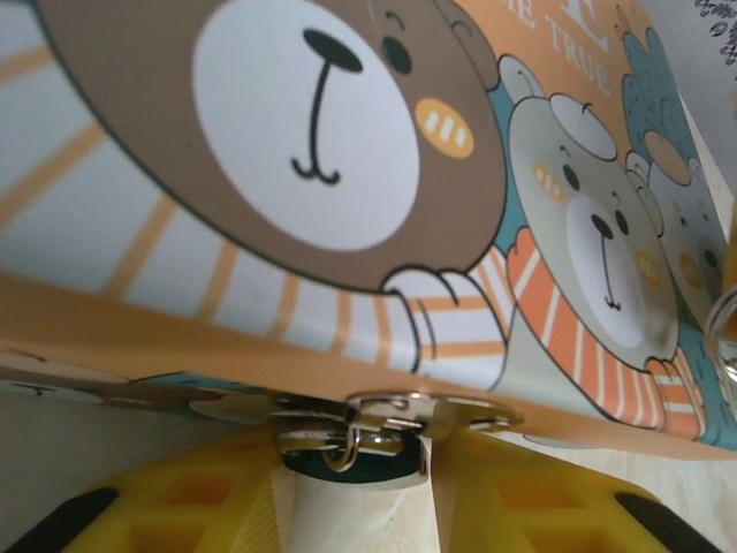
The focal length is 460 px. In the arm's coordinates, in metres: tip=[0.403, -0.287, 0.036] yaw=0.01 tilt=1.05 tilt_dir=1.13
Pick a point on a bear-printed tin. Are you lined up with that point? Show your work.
Bear-printed tin: pixel (288, 173)
Where the gripper would land if it went straight down: (364, 445)
Error right in the image ≈ -0.044 m
Error up in the image ≈ 0.020 m
Image right, in the arm's axes = (cos(yaw), sin(yaw)) = (cos(0.01), sin(0.01)) = (1.000, 0.010)
Image up, in the arm's axes = (-sin(yaw), cos(yaw)) = (-0.010, 1.000)
Move = error right × image right + error up × image up = -0.044 × (1.000, 0.010) + 0.020 × (-0.010, 1.000) = (-0.044, 0.020) m
New position = tip + move = (0.403, -0.287) + (-0.044, 0.020) = (0.359, -0.267) m
Distance to move = √((-0.044)² + 0.020²) = 0.048 m
Lined up (within 0.02 m)? 0.048 ≥ 0.02, so no
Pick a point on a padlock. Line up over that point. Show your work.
Padlock: pixel (346, 447)
Where the gripper would land if it went straight down: (364, 445)
Error right in the image ≈ -0.012 m
Error up in the image ≈ -0.002 m
Image right, in the arm's axes = (cos(yaw), sin(yaw)) = (cos(0.01), sin(0.01)) = (1.000, 0.010)
Image up, in the arm's axes = (-sin(yaw), cos(yaw)) = (-0.010, 1.000)
Move = error right × image right + error up × image up = -0.012 × (1.000, 0.010) + (-0.002) × (-0.010, 1.000) = (-0.012, -0.002) m
New position = tip + move = (0.403, -0.287) + (-0.012, -0.002) = (0.391, -0.289) m
Distance to move = √((-0.012)² + (-0.002)²) = 0.012 m
Lined up before the move (within 0.02 m)? 0.012 < 0.02, so yes
